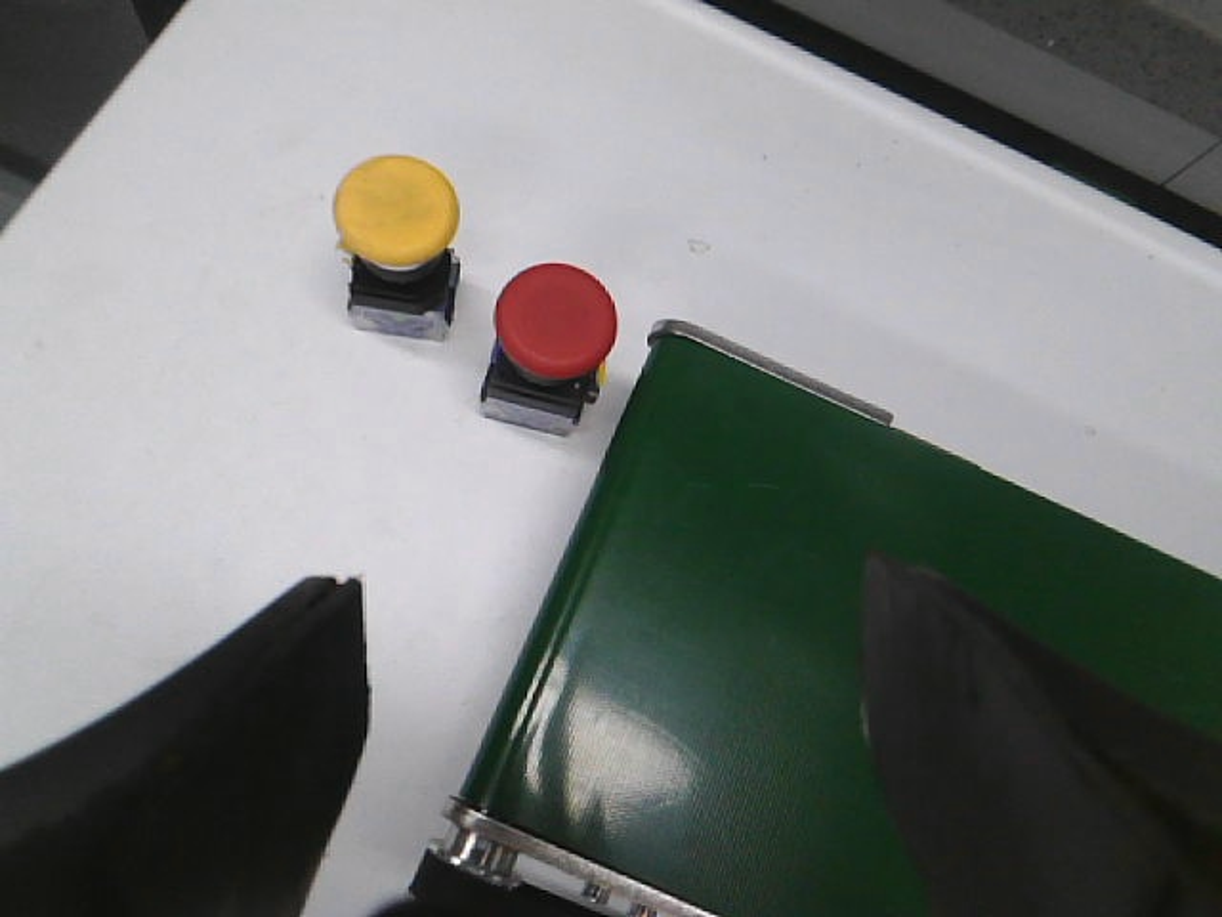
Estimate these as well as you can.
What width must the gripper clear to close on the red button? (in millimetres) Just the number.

37

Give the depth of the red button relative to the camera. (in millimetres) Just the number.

287

